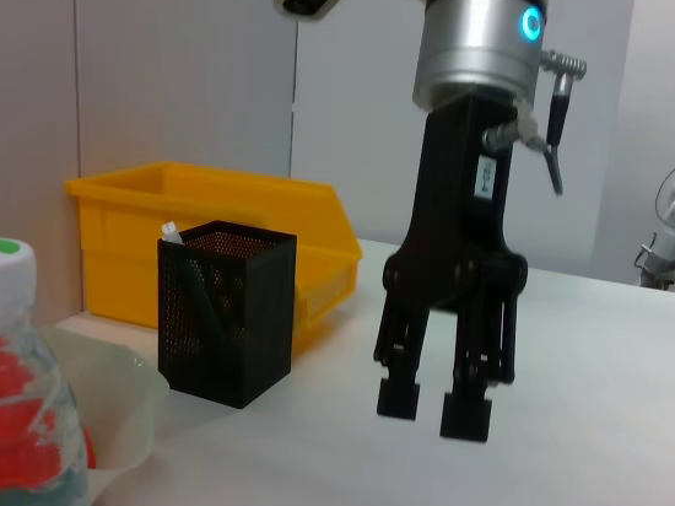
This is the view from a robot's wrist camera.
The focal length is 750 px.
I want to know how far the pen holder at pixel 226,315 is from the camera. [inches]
~19.6 in

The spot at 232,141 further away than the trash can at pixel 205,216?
Yes

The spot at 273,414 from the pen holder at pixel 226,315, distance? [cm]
~7.6 cm

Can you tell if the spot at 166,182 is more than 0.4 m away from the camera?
Yes

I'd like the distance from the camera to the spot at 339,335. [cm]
~65.2 cm

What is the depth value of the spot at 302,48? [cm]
~97.0 cm

